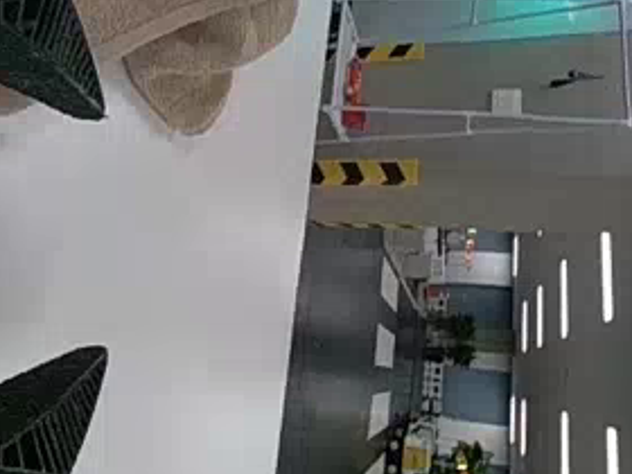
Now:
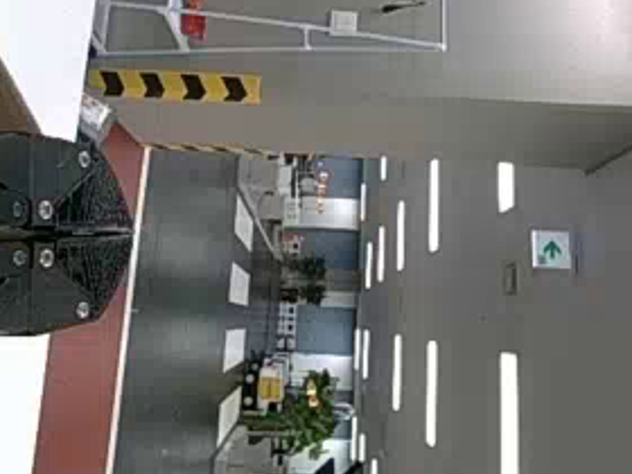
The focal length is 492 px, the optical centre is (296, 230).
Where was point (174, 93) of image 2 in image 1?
[334, 180]
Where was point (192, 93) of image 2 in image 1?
[352, 179]
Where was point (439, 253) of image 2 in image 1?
[616, 325]
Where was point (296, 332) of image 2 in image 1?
[443, 395]
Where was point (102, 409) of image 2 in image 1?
out of view
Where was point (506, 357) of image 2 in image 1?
out of view
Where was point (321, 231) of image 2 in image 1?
[468, 287]
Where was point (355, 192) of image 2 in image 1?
[506, 247]
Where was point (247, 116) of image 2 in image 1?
[405, 197]
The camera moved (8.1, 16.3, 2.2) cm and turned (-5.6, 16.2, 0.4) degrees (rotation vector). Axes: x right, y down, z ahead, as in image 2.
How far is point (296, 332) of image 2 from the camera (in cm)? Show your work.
In image 1: (443, 395)
Lens distortion: small
Corrected for the turn = (443, 395) rotated by (5.6, -16.2, -0.4) degrees = (299, 337)
Parallax in y = 337 - 332 = 5 px, too small to triangulate
Estimated depth ≈ 1402.5 cm
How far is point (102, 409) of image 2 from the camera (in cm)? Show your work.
In image 1: out of view, so can't triangulate
Estimated depth ≈ 274.1 cm
